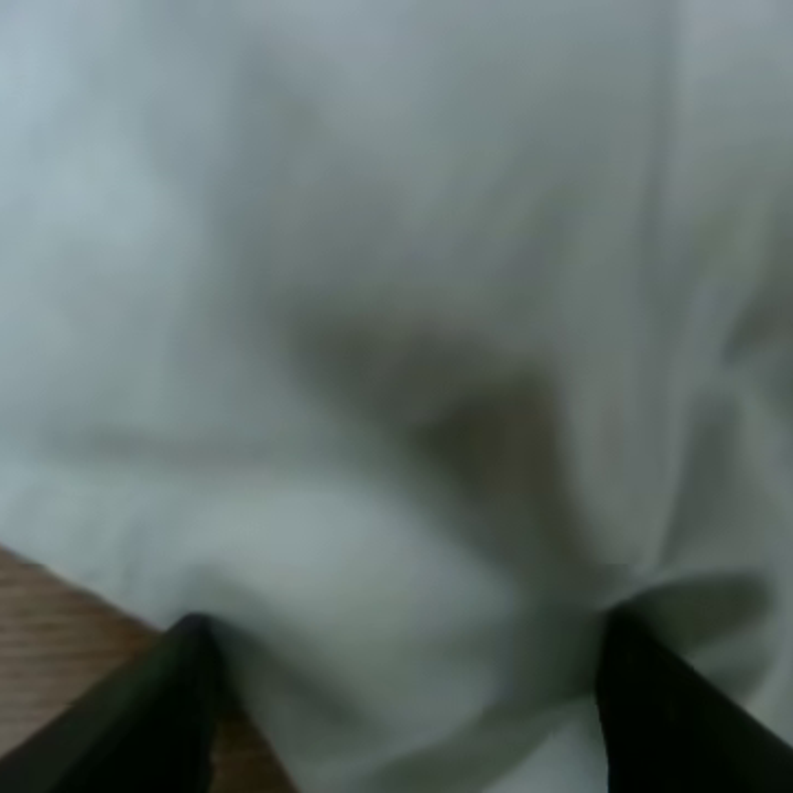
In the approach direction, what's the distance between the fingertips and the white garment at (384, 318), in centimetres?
2.4 cm

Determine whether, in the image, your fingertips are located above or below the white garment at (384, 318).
Below

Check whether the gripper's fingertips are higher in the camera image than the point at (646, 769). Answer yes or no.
Yes

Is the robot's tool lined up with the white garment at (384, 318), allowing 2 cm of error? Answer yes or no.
No

